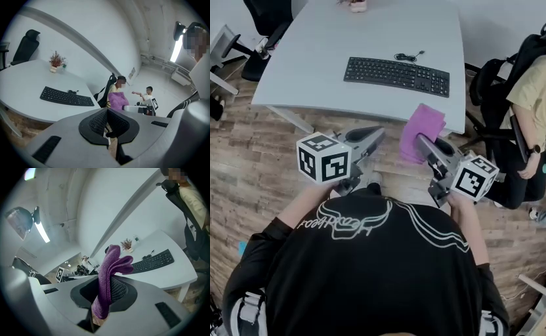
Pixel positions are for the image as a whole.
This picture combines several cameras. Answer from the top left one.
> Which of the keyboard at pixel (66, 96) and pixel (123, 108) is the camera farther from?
keyboard at pixel (66, 96)
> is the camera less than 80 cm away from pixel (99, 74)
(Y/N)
N
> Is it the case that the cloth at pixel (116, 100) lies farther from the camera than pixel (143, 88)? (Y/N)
N
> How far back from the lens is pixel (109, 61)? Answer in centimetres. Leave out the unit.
126.6
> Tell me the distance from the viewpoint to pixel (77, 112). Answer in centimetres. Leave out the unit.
30.5
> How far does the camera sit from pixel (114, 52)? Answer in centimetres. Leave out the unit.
123.3
